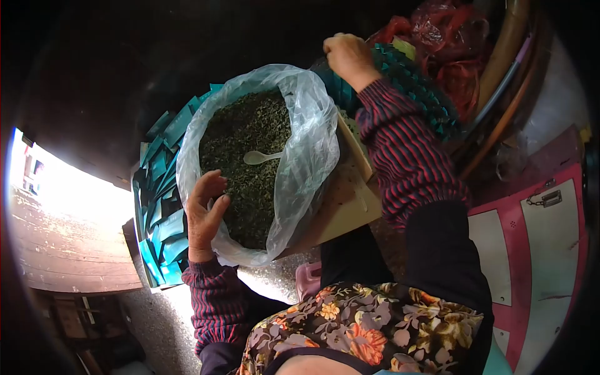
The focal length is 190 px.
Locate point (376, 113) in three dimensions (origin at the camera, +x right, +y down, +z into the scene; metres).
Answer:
(0.101, -0.102, 0.245)

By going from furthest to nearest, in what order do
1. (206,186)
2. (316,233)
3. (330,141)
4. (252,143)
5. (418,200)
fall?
(252,143)
(316,233)
(330,141)
(206,186)
(418,200)

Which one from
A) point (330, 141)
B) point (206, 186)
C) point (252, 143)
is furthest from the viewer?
point (252, 143)

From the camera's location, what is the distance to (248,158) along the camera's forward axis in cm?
43.6

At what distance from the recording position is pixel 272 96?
0.388 m

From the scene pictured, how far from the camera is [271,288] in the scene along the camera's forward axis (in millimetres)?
872

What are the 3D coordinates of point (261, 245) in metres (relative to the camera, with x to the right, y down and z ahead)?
(-0.083, 0.115, 0.351)

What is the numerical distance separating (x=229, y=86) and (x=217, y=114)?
10.2cm

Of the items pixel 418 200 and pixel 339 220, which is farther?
pixel 339 220

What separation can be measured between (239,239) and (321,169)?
0.212 metres

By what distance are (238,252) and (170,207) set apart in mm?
218

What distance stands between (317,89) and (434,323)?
0.356 meters

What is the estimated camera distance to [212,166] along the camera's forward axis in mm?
409

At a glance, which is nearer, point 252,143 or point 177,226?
point 177,226

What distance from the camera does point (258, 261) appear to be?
333mm

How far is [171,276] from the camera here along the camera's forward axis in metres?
0.366

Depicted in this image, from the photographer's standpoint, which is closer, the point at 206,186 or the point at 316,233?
the point at 206,186

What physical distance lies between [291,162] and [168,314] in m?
1.403

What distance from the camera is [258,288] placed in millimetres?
870

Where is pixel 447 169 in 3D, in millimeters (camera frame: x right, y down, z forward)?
(180, -20, 193)

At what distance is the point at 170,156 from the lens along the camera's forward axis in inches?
18.41

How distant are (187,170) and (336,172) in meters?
0.334

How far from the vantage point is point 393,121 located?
232mm
